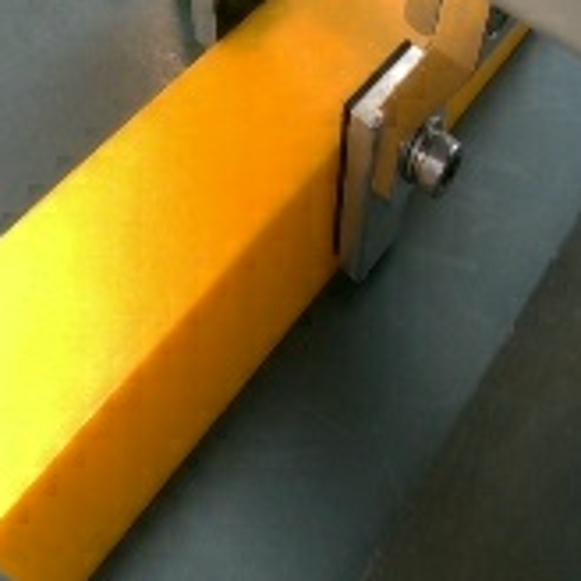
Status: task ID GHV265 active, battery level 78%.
### distance camera the yellow bar @ (168, 288)
99 mm.

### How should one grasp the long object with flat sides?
Grip it firmly across opposite flat sides.

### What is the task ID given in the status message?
The task ID is GHV265.

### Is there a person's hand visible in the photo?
No, there is no person's hand visible in the photo.

### Could you estimate how far the point at (426, 565) is from the camera?
96 mm.

### What is the range offset of the point at (324, 331) behind the point at (352, 175)?
25 mm.

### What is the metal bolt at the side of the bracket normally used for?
It is normally used to fasten parts together securely.

